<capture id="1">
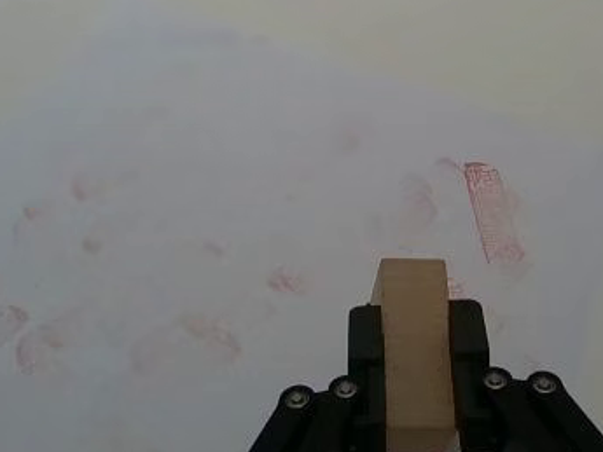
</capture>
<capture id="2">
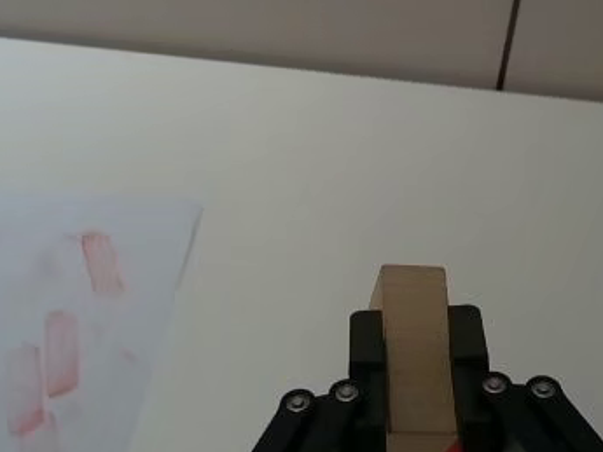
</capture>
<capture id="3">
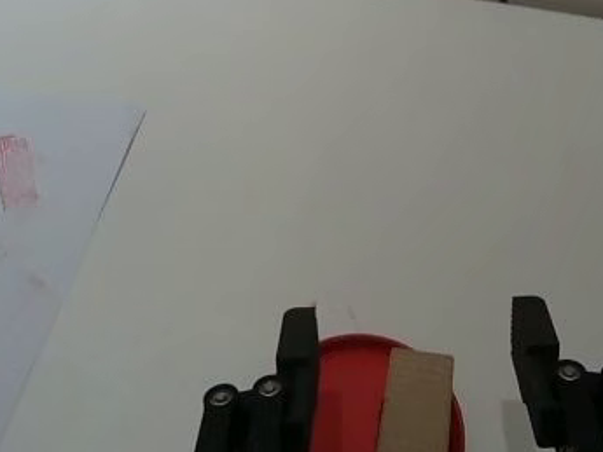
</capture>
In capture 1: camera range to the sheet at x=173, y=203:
25.7 cm
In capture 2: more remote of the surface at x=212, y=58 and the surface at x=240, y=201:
the surface at x=212, y=58
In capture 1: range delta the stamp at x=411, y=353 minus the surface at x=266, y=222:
-7.1 cm
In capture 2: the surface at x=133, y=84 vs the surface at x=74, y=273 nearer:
the surface at x=74, y=273
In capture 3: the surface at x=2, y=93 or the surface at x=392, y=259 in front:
the surface at x=392, y=259
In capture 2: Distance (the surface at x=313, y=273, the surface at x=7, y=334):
14.8 cm
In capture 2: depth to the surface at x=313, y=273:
37.1 cm
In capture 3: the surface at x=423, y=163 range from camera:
32.3 cm
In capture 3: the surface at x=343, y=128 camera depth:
33.6 cm
